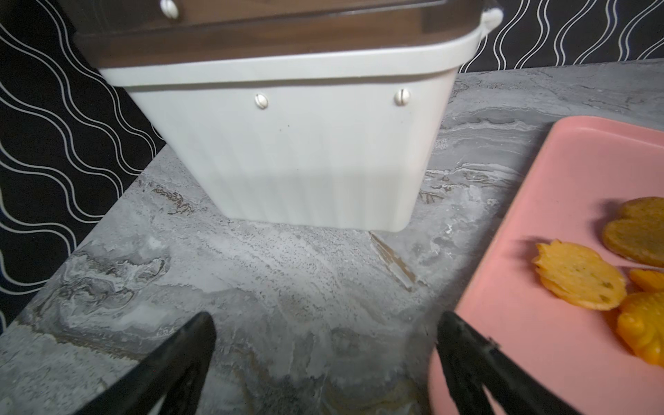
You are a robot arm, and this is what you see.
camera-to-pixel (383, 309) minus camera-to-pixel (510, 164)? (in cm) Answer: about -6.9 cm
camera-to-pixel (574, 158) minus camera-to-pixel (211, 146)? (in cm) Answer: about 7.1 cm
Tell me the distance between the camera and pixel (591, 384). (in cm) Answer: about 11.5 cm
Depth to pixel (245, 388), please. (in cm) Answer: about 13.3 cm
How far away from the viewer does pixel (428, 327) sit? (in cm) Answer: about 14.1 cm
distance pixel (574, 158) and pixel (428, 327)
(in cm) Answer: about 21.0 cm
